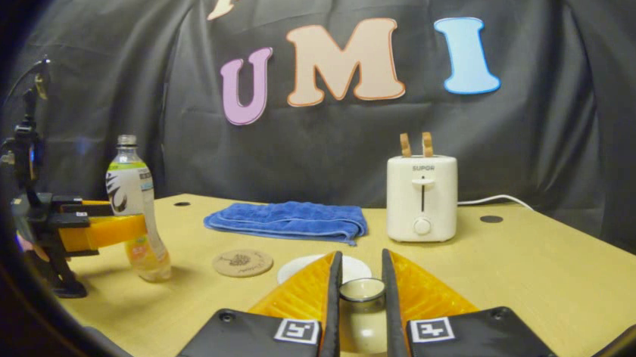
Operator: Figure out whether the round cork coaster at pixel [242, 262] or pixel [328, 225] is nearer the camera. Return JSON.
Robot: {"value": "round cork coaster at pixel [242, 262]"}
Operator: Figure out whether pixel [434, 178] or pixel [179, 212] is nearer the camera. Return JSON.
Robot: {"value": "pixel [434, 178]"}
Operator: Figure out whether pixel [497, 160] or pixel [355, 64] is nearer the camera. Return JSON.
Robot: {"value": "pixel [497, 160]"}
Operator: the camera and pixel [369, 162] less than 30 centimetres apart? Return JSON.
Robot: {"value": false}
